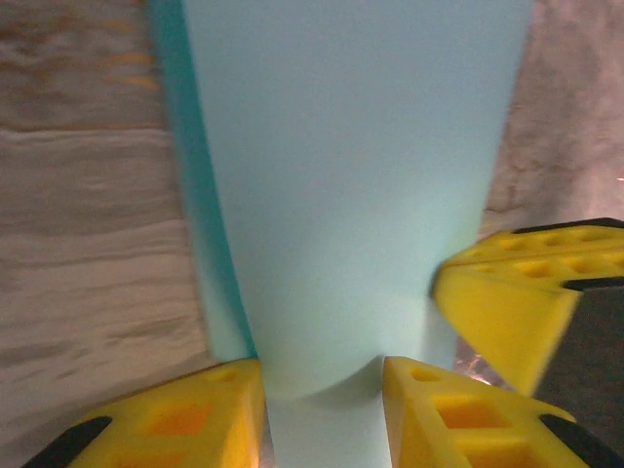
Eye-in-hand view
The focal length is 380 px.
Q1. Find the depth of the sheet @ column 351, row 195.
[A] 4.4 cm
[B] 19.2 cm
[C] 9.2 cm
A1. [C] 9.2 cm

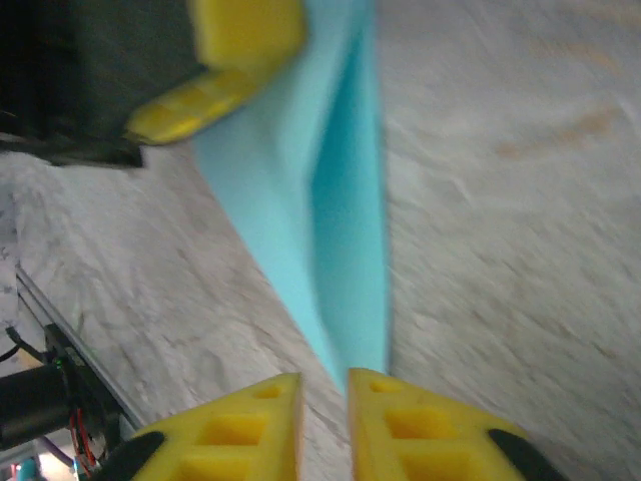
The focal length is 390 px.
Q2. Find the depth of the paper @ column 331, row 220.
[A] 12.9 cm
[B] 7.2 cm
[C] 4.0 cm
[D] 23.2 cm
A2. [A] 12.9 cm

